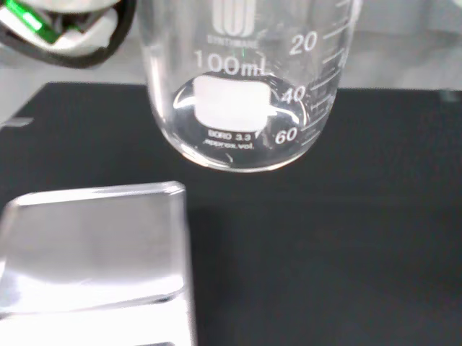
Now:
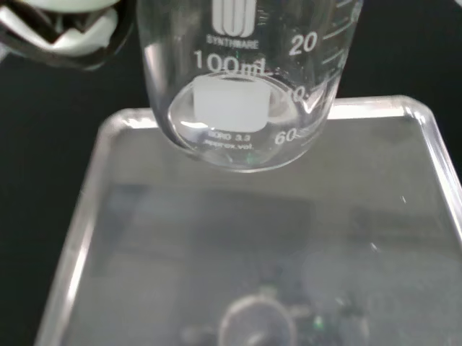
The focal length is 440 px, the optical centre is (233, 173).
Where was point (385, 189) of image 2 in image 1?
[159, 222]
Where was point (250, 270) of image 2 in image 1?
[85, 260]
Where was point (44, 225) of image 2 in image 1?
out of view
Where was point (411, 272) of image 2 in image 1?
[159, 254]
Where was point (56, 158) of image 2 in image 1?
out of view
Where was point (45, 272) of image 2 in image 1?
out of view
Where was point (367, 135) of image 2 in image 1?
[159, 198]
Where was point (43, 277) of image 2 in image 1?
out of view
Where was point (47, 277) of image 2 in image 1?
out of view
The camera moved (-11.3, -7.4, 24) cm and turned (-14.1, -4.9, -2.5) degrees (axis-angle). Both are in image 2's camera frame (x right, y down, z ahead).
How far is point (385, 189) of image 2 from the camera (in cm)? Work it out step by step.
In image 1: (159, 222)
Lens distortion: small
With the camera's turn undone = (159, 222) rotated by (14.1, 4.9, 2.5) degrees = (198, 111)
Shift in x = 198 - 385 = -187 px
Pixels from centre = 198 - 233 = -35 px
Depth = (focal length * move right - pixels from centre * move ahead) / shift = (440 * (-11.3) - (-35) * 24) / (-187) = (-4972 - (-840)) / (-187) = -4132 / (-187) = 22.1 cm
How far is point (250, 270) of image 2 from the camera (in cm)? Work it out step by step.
In image 1: (85, 260)
Lens distortion: small
With the camera's turn undone = (85, 260) rotated by (14.1, 4.9, 2.5) degrees = (127, 144)
Shift in y = 144 - 270 = -126 px
Pixels from centre = 144 - 173 = -29 px
Depth = (focal length * move down - pixels from centre * move ahead) / shift = (440 * (-7.4) - (-29) * 24) / (-126) = (-3256 - (-696)) / (-126) = -2560 / (-126) = 20.3 cm
